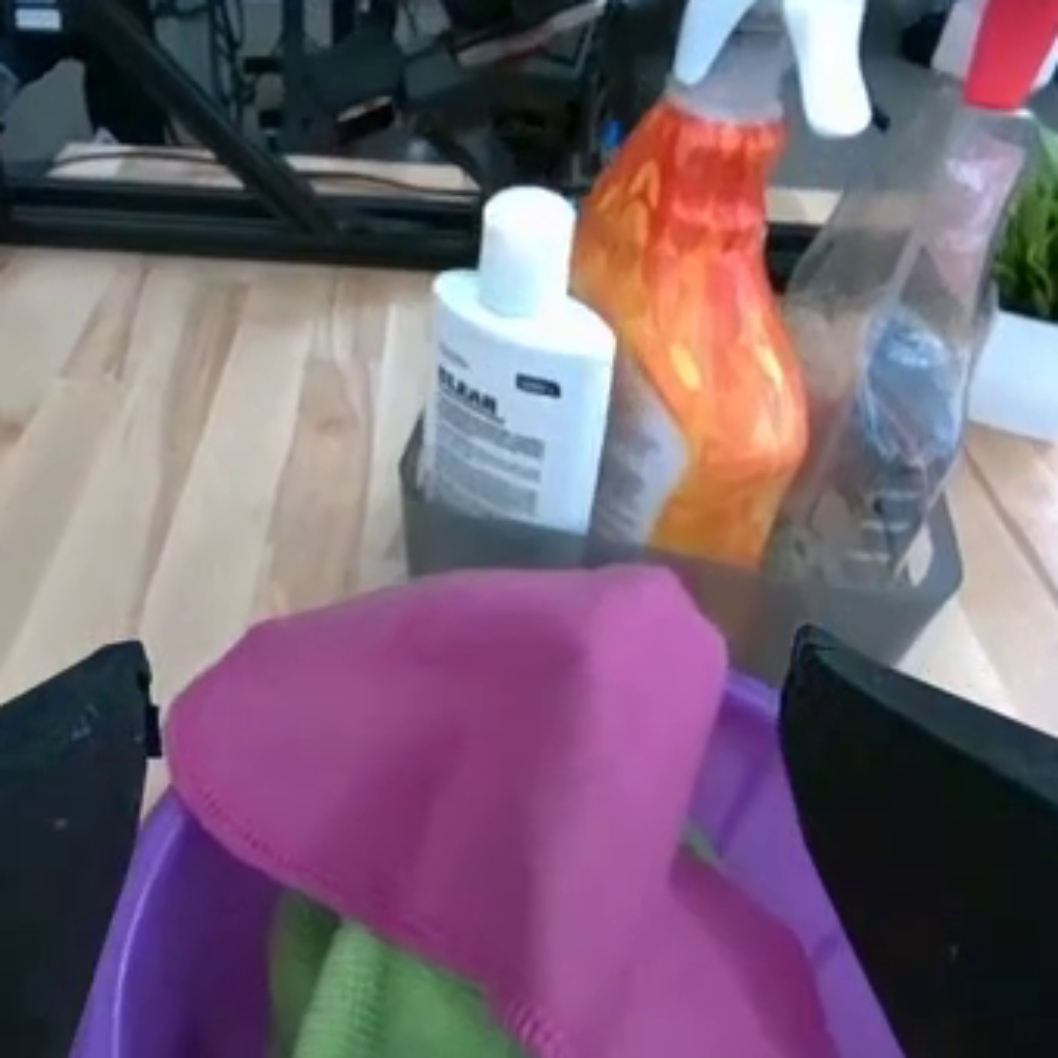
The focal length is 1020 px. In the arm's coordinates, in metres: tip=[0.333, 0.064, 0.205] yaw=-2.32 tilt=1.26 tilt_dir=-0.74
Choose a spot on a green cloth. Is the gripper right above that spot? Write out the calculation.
Green cloth: pixel (378, 1015)
Spot straight below the gripper: (461, 1002)
Error right in the image ≈ -0.013 m
Error up in the image ≈ 0.010 m
Image right, in the arm's axes = (cos(yaw), sin(yaw)) = (cos(-2.32), sin(-2.32)) = (-0.681, -0.732)
Image up, in the arm's axes = (-sin(yaw), cos(yaw)) = (0.732, -0.681)
Move = error right × image right + error up × image up = -0.013 × (-0.681, -0.732) + 0.010 × (0.732, -0.681) = (0.016, 0.003) m
New position = tip + move = (0.333, 0.064) + (0.016, 0.003) = (0.349, 0.067) m
Distance to move = √(0.016² + 0.003²) = 0.016 m
Lined up (within 0.02 m)? 0.016 < 0.02, so yes
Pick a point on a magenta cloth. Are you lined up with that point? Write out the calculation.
Magenta cloth: pixel (486, 785)
Spot straight below the gripper: (461, 1002)
Error right in the image ≈ 0.006 m
Error up in the image ≈ 0.036 m
Image right, in the arm's axes = (cos(yaw), sin(yaw)) = (cos(-2.32), sin(-2.32)) = (-0.681, -0.732)
Image up, in the arm's axes = (-sin(yaw), cos(yaw)) = (0.732, -0.681)
Move = error right × image right + error up × image up = 0.006 × (-0.681, -0.732) + 0.036 × (0.732, -0.681) = (0.022, -0.029) m
New position = tip + move = (0.333, 0.064) + (0.022, -0.029) = (0.355, 0.035) m
Distance to move = √(0.022² + (-0.029)²) = 0.036 m
Lined up (within 0.02 m)? 0.036 ≥ 0.02, so no
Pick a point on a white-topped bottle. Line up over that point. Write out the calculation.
White-topped bottle: pixel (518, 393)
Spot straight below the gripper: (461, 1002)
Error right in the image ≈ 0.031 m
Error up in the image ≈ 0.212 m
Image right, in the arm's axes = (cos(yaw), sin(yaw)) = (cos(-2.32), sin(-2.32)) = (-0.681, -0.732)
Image up, in the arm's axes = (-sin(yaw), cos(yaw)) = (0.732, -0.681)
Move = error right × image right + error up × image up = 0.031 × (-0.681, -0.732) + 0.212 × (0.732, -0.681) = (0.134, -0.167) m
New position = tip + move = (0.333, 0.064) + (0.134, -0.167) = (0.467, -0.103) m
Distance to move = √(0.134² + (-0.167)²) = 0.214 m
Lined up already (within 0.02 m)? 0.214 ≥ 0.02, so no
